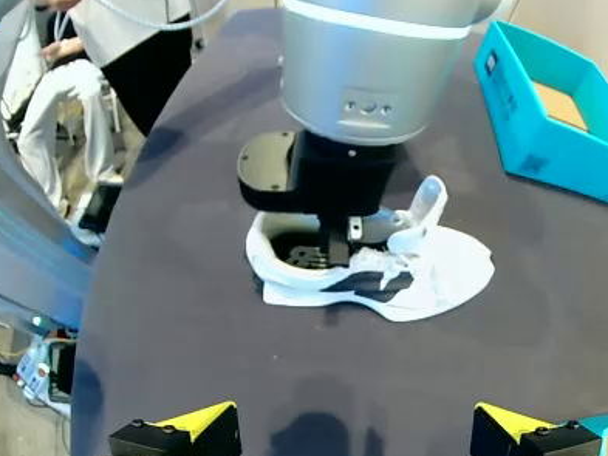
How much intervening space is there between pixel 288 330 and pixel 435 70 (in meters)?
0.320

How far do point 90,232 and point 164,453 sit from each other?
1185 mm

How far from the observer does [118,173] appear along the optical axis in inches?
61.40

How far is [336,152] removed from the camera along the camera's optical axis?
0.205 metres

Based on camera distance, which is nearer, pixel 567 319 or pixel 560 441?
pixel 560 441

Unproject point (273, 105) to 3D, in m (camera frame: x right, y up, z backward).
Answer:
(-0.062, 0.225, -0.568)

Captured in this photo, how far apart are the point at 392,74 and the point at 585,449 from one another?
0.525 ft

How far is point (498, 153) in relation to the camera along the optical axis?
49.7 cm

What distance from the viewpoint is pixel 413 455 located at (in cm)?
28.9

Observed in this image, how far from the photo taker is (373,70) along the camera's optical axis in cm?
13.6

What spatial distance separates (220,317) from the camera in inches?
15.24

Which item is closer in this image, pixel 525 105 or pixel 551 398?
pixel 551 398

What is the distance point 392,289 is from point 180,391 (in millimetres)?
285

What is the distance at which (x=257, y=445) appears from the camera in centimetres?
30.9

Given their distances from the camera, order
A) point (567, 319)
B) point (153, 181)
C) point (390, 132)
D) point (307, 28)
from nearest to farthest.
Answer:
point (307, 28) → point (390, 132) → point (567, 319) → point (153, 181)

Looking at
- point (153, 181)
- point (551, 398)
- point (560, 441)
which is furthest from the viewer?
point (153, 181)

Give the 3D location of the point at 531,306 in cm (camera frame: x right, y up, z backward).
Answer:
(31.4, -9.9, -36.2)

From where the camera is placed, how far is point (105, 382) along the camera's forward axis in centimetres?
35.2

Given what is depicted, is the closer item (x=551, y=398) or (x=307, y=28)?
(x=307, y=28)

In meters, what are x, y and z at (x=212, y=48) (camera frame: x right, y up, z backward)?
(-0.241, 0.456, -0.710)

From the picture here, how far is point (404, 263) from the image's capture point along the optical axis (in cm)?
31.5

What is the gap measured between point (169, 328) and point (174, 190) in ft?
0.707

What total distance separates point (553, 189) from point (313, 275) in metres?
0.470
